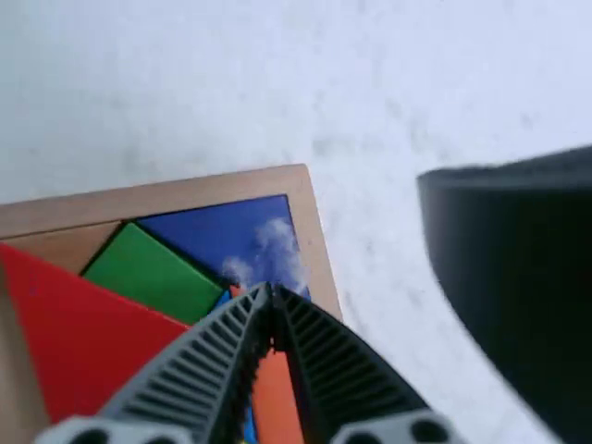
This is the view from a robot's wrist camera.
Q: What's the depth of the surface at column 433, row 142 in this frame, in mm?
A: 146 millimeters or so.
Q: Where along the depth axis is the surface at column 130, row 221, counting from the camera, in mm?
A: About 118 millimeters from the camera.
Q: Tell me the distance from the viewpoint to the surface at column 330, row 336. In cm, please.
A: It's roughly 9.4 centimeters from the lens.
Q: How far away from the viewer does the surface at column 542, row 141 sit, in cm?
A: It's roughly 15.7 centimeters from the lens.
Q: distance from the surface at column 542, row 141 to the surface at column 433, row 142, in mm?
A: Around 45 millimeters.
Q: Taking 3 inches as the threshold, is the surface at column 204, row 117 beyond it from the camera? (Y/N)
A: Y
